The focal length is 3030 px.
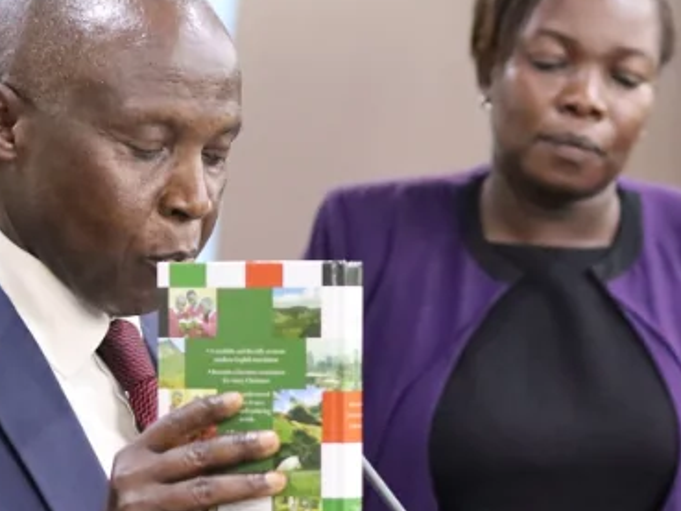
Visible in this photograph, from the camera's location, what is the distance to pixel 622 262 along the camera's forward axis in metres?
4.10

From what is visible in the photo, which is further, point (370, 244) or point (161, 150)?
point (370, 244)

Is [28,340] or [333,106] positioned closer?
[28,340]

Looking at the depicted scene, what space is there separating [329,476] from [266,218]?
18.8 feet

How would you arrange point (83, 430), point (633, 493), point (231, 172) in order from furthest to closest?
1. point (231, 172)
2. point (633, 493)
3. point (83, 430)

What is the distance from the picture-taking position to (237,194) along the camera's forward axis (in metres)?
7.63

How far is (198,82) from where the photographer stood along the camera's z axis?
2259 millimetres

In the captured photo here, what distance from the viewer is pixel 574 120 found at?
13.1ft

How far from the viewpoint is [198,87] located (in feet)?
7.40

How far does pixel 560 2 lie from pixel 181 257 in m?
1.85

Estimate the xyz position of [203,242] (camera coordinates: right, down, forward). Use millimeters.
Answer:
(-107, -10, 2366)

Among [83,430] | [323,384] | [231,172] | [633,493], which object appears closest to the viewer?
[323,384]

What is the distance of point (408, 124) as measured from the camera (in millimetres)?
7819

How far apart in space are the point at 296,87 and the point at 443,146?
46 cm

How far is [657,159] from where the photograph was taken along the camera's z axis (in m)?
8.46

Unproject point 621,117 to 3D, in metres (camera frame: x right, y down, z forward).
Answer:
(0.37, -0.18, 3.98)

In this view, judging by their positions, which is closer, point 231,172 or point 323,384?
point 323,384

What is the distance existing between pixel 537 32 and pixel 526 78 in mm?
70

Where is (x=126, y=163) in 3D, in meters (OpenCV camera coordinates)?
(-0.16, -0.07, 2.25)

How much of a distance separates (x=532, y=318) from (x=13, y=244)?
5.50 feet

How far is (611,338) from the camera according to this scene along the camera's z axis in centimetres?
399

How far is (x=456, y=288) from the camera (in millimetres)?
4070

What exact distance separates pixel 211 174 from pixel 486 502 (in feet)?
5.25
